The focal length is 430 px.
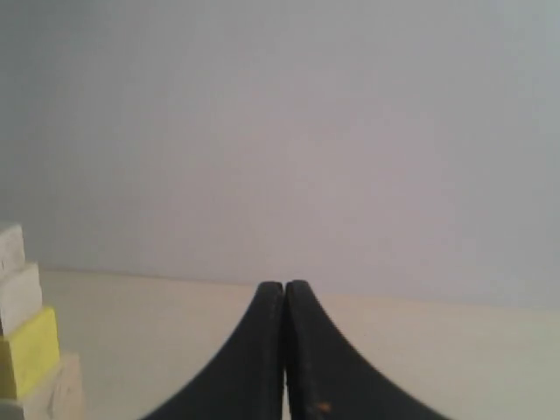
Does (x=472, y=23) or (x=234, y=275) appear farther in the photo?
(x=234, y=275)

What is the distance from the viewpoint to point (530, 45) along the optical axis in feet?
1.96

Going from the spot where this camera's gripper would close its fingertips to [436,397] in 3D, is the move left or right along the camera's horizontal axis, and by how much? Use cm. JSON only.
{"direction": "right", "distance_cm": 17.7}

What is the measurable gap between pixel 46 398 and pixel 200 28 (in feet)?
1.68

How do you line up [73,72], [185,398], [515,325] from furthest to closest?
[73,72] > [515,325] > [185,398]

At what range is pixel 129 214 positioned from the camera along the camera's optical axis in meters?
0.76

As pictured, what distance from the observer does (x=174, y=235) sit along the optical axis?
760mm

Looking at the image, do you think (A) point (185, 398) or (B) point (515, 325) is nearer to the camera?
(A) point (185, 398)

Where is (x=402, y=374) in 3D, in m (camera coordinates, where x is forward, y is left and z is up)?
(0.529, -0.152, -0.222)

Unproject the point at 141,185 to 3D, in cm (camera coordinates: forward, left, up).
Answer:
(74.2, 23.5, 1.3)

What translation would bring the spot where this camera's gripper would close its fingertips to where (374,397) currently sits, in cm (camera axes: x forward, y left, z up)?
(-5.4, -1.3, 0.3)

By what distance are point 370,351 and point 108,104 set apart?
0.55m

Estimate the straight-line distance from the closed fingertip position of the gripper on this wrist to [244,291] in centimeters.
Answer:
62.8

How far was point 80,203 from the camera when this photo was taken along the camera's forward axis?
0.77m

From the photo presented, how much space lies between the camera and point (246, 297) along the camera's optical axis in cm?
70.7

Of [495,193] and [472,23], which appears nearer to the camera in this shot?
[472,23]

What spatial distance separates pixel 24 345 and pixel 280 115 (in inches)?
17.58

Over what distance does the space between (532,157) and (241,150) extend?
1.428 feet

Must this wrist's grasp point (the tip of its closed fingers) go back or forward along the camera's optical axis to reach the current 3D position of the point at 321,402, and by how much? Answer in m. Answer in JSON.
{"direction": "back", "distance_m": 0.056}

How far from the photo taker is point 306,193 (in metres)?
0.70

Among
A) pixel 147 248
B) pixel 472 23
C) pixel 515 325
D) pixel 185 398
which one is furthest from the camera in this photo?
pixel 147 248

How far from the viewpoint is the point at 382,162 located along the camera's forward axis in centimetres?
67.0

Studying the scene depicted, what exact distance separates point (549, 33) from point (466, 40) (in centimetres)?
10.7

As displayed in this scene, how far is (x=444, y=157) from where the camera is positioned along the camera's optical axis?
655 mm

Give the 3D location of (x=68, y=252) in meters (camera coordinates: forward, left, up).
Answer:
(0.803, 0.387, -0.111)

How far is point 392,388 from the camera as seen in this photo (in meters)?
0.07

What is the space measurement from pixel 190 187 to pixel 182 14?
0.27 metres
